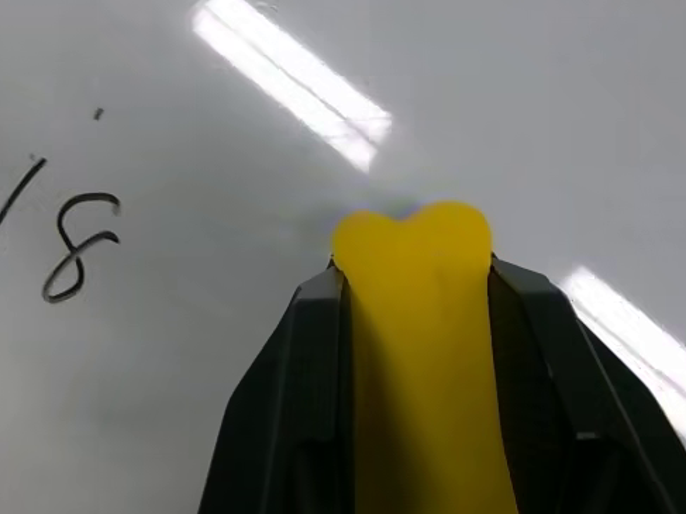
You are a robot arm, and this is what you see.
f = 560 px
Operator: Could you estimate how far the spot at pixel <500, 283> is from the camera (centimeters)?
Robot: 8.7 centimeters
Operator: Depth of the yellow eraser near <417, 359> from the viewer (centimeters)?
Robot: 9.0 centimeters
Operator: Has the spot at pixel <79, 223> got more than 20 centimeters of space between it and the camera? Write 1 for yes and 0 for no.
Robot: 0
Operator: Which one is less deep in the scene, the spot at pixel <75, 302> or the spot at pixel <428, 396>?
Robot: the spot at pixel <428, 396>
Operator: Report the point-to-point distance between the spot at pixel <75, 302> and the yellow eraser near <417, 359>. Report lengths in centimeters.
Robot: 9.4 centimeters
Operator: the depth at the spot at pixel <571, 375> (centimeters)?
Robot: 6.6 centimeters
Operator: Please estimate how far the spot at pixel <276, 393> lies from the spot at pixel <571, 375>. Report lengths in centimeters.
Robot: 3.5 centimeters
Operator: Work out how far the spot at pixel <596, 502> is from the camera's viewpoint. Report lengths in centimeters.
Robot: 6.4 centimeters
